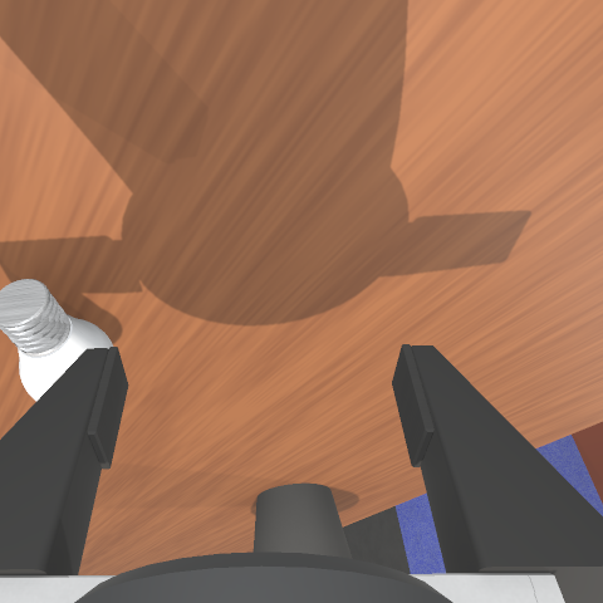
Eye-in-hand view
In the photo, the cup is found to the right of the gripper.
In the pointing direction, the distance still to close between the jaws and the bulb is 10 millimeters.
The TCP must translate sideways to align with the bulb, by 61 millimeters to the left.
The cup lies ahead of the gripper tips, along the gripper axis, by 55 millimeters.
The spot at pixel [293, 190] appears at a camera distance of 141 millimeters.
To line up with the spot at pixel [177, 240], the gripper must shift left.
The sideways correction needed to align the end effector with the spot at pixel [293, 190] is 9 millimeters to the right.
